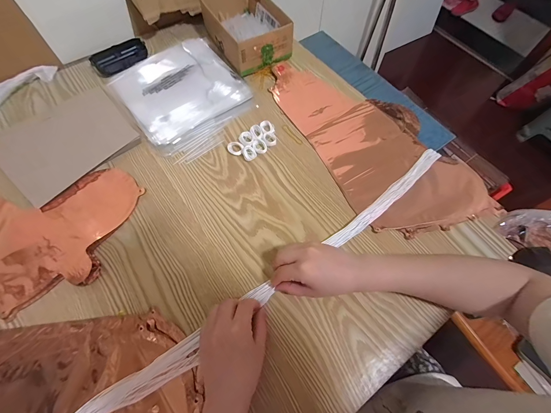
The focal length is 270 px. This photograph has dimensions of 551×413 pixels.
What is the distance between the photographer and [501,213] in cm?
42.7

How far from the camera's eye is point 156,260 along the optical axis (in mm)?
391

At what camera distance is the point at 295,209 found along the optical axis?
425 mm

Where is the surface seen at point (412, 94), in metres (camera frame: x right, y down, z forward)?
(0.436, -0.357, 0.850)

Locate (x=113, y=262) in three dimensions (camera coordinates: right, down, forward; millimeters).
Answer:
(-236, 82, 388)

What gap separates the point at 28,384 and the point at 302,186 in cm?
43.8

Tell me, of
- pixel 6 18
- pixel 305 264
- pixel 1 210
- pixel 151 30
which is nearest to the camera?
pixel 305 264

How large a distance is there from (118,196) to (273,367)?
345 mm

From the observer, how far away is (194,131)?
0.490 m

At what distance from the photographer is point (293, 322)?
35.5cm

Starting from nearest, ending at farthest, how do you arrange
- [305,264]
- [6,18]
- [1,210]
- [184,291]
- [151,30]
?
1. [305,264]
2. [184,291]
3. [1,210]
4. [6,18]
5. [151,30]

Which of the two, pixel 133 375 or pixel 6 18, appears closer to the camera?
pixel 133 375

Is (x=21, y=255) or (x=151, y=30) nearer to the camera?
(x=21, y=255)

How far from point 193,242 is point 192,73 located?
35.6 centimetres

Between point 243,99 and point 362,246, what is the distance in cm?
35.5

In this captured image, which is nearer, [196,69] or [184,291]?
[184,291]

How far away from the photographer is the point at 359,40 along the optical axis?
1.192 m

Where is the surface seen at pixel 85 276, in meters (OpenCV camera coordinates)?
(-0.257, 0.094, 0.361)

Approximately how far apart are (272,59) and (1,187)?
0.535 m

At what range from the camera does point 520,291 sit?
313mm

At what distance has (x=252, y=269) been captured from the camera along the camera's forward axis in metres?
0.384

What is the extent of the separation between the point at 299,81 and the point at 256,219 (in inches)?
12.37

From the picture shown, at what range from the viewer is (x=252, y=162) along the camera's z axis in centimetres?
46.4
